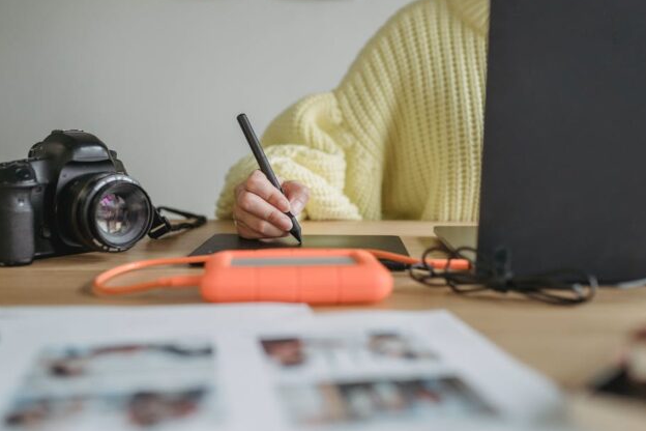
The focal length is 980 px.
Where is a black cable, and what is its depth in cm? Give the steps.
Pixel: (504, 278)
Edge pixels: (413, 265), (595, 290)
Size in the image = √((595 − 413)² + (290 − 265)²) = 184 px
True size ≈ 13.1 cm
Depth = focal length × true size / size in the image = 980 × 13.1 / 184 = 69.8 cm
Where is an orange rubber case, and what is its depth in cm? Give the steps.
Pixel: (295, 276)
Edge pixels: (204, 276), (392, 280)
Size in the image = √((392 − 204)² + (280 − 276)²) = 188 px
True size ≈ 12.9 cm
Depth = focal length × true size / size in the image = 980 × 12.9 / 188 = 67.2 cm
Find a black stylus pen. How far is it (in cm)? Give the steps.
Pixel: (266, 167)
Edge pixels: (240, 114), (301, 242)
Size in the image = √((301 − 240)² + (242 − 114)²) = 142 px
True size ≈ 13.2 cm
Depth = focal length × true size / size in the image = 980 × 13.2 / 142 = 91.1 cm
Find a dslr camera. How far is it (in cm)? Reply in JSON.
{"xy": [58, 203], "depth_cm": 81.5}
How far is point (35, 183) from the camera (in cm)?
79.4
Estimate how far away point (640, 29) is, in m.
0.68
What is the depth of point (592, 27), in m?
0.68
